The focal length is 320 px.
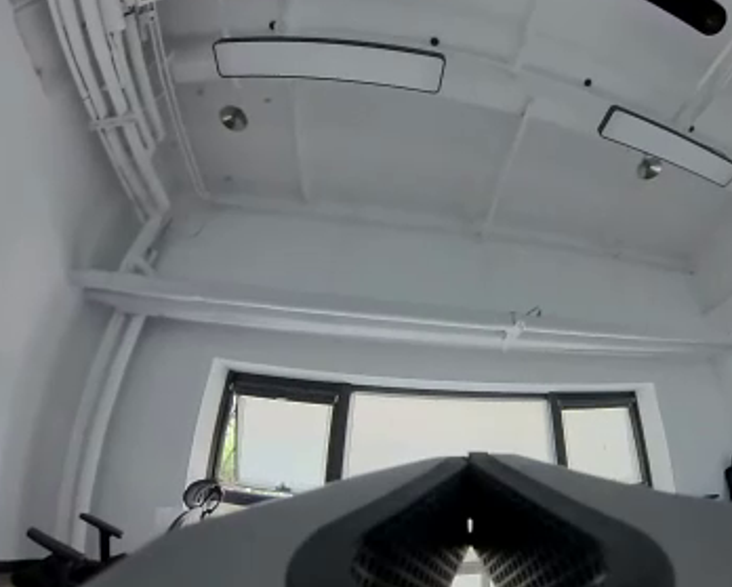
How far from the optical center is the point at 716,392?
1.744 meters

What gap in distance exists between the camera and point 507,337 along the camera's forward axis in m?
1.851

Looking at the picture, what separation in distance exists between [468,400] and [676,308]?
7.637 feet

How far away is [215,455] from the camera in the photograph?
6.983 feet

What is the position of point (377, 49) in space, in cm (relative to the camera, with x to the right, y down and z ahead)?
(-1.0, -113.7, 131.0)

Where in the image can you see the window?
(417, 436)

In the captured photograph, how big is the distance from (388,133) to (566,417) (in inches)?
104.08

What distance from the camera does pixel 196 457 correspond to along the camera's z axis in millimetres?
1942

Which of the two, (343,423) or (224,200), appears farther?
(224,200)

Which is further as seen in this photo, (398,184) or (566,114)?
(398,184)

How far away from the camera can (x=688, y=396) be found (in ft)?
5.820

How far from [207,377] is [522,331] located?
209.2 centimetres

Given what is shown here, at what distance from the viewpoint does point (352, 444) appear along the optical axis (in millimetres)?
2198

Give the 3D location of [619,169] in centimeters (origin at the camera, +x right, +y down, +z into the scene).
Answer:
(195.8, -105.4, 191.5)

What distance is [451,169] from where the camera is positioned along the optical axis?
234.4cm

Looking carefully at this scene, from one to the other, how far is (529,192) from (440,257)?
3.077 feet

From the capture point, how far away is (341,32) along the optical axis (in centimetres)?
171.7

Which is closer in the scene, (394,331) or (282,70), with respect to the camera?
(282,70)
